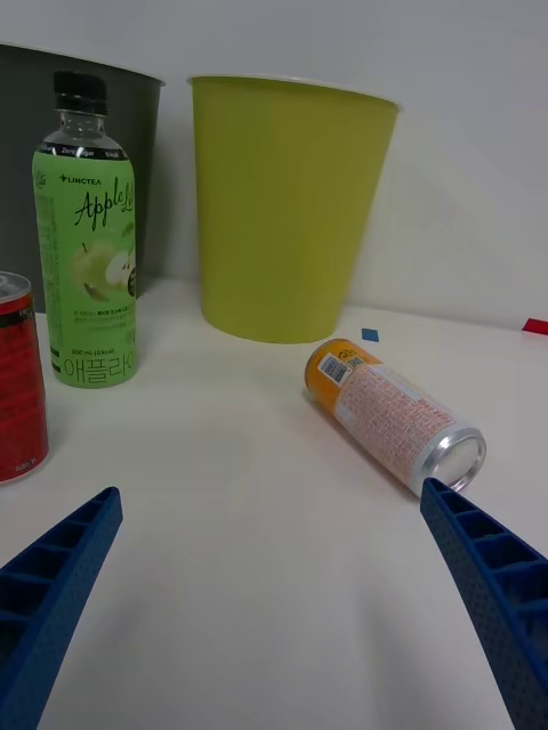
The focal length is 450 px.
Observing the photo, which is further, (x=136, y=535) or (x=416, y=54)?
(x=416, y=54)

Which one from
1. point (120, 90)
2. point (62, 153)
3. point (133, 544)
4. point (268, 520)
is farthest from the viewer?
point (120, 90)

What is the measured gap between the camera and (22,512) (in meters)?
0.226

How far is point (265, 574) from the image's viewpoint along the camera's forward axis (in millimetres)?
212

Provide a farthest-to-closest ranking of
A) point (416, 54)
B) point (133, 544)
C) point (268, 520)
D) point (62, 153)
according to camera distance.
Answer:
1. point (416, 54)
2. point (62, 153)
3. point (268, 520)
4. point (133, 544)

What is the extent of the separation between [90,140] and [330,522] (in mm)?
270

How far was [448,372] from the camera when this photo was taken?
449 mm

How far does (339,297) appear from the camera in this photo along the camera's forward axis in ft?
1.569

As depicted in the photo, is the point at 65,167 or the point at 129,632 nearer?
the point at 129,632

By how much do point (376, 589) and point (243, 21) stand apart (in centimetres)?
55.8

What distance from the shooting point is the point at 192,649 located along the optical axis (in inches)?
6.95

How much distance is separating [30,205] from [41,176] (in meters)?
0.154

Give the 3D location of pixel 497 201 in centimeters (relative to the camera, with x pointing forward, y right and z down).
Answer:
(54.1, 27.4, -20.1)

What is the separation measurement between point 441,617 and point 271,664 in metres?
0.082

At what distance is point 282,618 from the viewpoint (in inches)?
7.60

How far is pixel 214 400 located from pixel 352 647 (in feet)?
0.656

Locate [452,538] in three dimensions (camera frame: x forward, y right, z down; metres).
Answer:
(0.120, 0.049, 0.047)

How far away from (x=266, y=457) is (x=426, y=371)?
22.7cm

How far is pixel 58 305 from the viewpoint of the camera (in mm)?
306

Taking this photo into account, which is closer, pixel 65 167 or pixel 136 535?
pixel 136 535

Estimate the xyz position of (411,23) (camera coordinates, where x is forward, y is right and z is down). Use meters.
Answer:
(0.470, 0.147, -0.363)

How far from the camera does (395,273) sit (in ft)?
1.939

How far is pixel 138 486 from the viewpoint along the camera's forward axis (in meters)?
0.253
